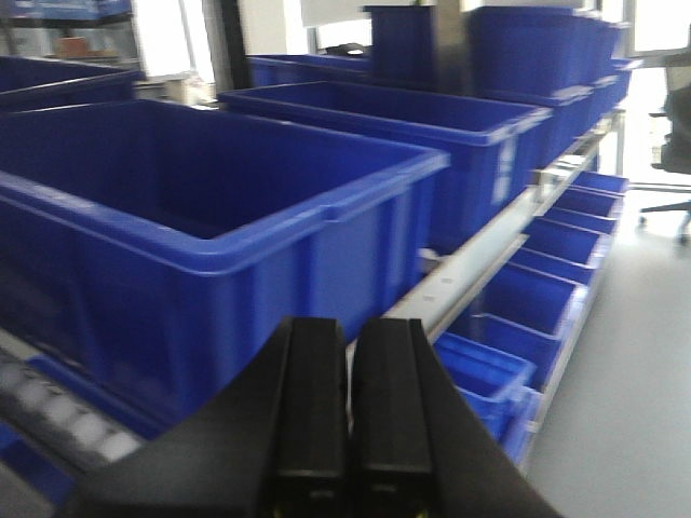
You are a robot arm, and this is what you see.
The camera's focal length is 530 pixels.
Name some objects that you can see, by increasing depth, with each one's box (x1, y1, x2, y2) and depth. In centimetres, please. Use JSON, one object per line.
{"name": "large blue plastic bin", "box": [0, 100, 448, 422], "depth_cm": 31.0}
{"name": "large blue plastic bin", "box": [218, 83, 551, 253], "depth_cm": 69.4}
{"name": "large blue plastic bin", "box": [435, 333, 534, 439], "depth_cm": 105.8}
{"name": "small blue plastic bin", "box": [470, 6, 592, 98], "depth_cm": 107.1}
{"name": "small blue plastic bin", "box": [486, 86, 593, 167], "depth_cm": 116.9}
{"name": "small blue plastic bin", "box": [363, 5, 437, 91], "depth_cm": 120.3}
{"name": "large blue plastic bin", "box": [449, 263, 586, 390], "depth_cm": 155.0}

